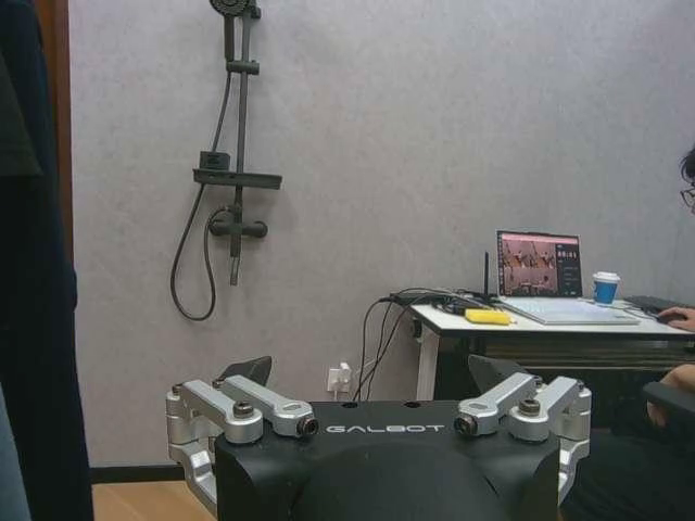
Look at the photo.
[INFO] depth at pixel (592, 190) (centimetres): 170.4
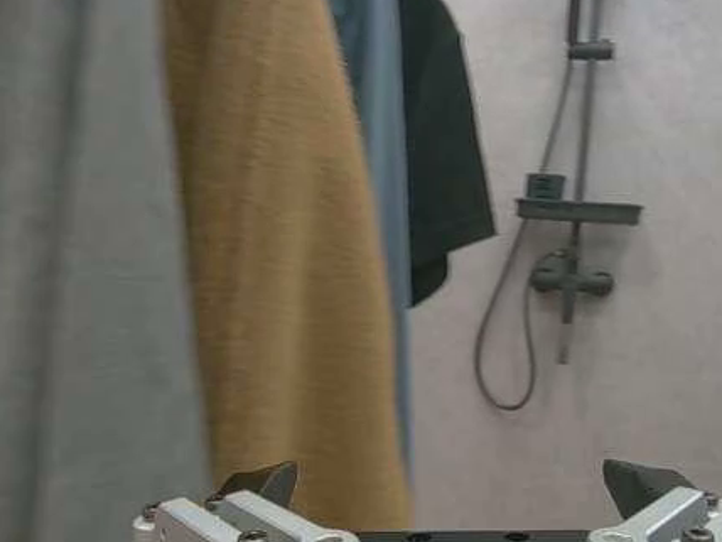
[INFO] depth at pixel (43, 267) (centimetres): 19.4
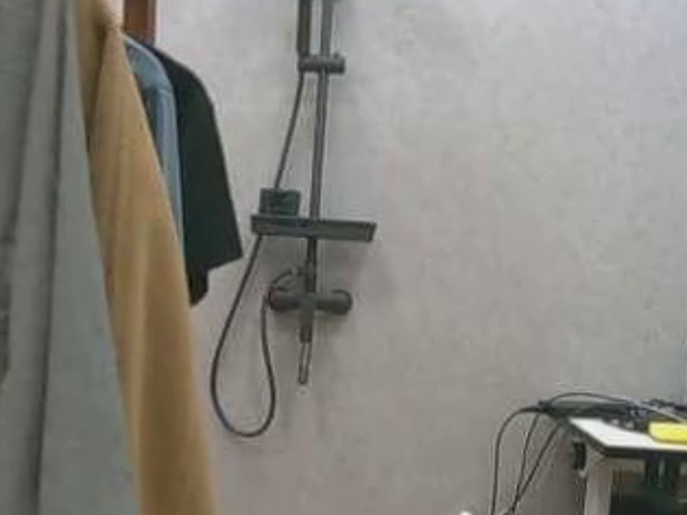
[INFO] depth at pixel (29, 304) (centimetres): 51.9
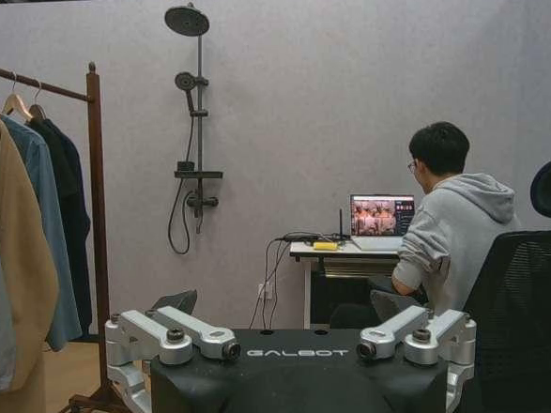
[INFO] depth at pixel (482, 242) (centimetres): 109.8
